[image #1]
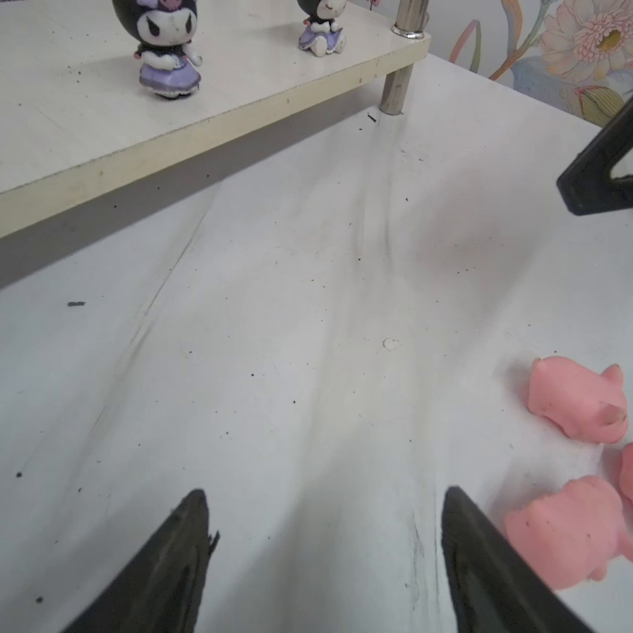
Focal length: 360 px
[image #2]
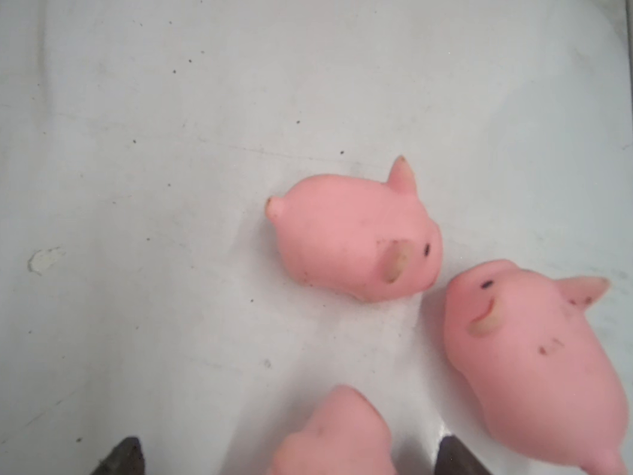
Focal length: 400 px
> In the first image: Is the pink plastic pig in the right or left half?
Right.
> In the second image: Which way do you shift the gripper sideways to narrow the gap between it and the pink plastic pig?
Right.
